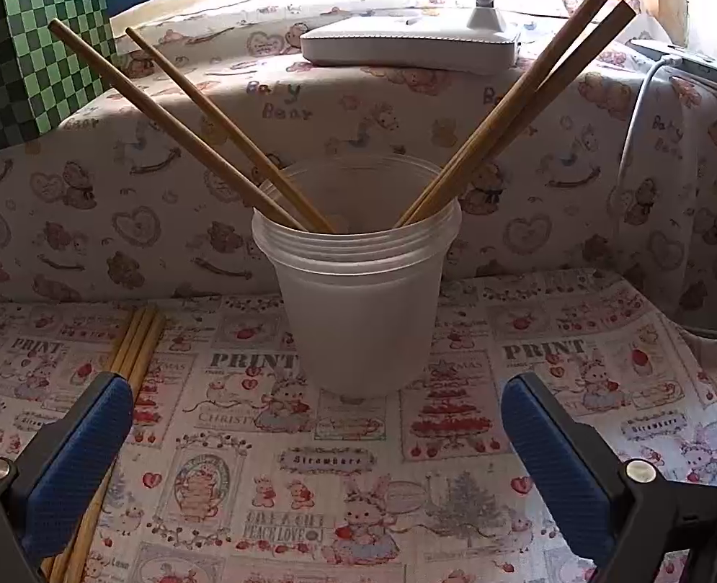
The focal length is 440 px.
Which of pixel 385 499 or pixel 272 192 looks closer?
pixel 385 499

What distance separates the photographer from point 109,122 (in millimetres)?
222

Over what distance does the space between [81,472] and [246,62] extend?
28.5cm

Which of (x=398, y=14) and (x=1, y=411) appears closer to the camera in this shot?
(x=1, y=411)

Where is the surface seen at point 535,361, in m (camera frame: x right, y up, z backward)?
(0.105, -0.042, -0.245)

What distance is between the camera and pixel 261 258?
28.9 cm

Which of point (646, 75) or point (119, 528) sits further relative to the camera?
point (646, 75)

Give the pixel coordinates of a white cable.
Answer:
[631, 123]

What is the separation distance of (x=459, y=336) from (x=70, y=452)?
0.230 meters

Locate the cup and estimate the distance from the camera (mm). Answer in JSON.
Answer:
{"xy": [358, 303], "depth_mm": 188}

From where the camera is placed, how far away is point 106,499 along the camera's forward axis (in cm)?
17.8

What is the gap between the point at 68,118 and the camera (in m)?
0.225

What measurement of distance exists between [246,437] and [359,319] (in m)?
0.087

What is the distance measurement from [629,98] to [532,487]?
0.233 metres

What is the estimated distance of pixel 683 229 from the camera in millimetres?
263

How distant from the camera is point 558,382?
0.230 m

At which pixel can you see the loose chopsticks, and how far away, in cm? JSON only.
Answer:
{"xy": [135, 353], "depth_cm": 25.6}

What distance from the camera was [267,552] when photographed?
164mm

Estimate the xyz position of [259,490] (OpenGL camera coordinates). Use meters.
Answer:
(-0.044, -0.094, -0.189)

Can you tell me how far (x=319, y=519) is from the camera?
0.178 m
